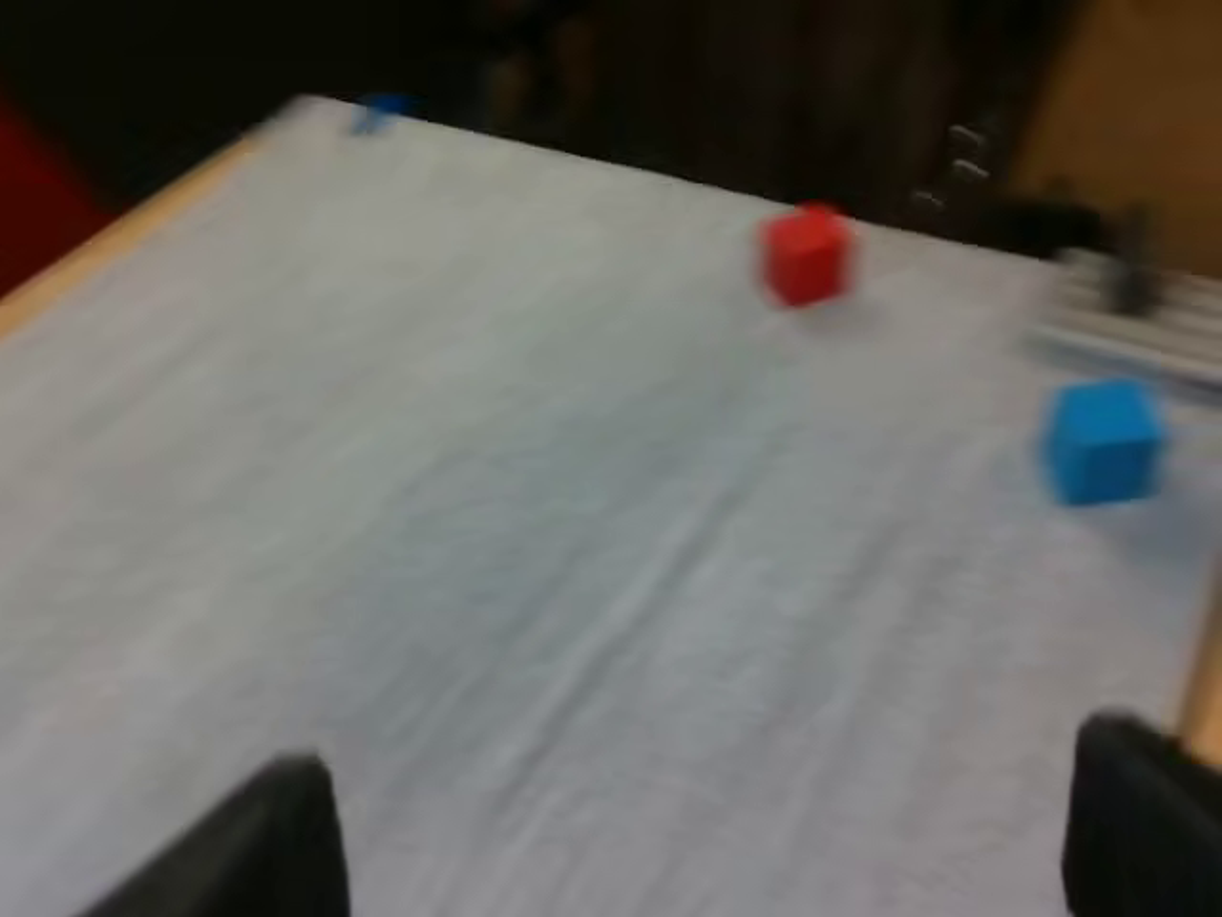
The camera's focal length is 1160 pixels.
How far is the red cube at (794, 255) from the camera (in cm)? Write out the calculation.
Actual size ~ 4.5 cm
Opposite edges: (760, 255), (852, 255)
Apparent size = 852 - 760 = 92 px
Depth = focal length * actual size / apparent size = 1160 * 4.5 / 92 = 56.7 cm
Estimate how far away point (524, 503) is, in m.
0.501
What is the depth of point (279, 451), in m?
0.529
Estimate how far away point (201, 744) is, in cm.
43.0
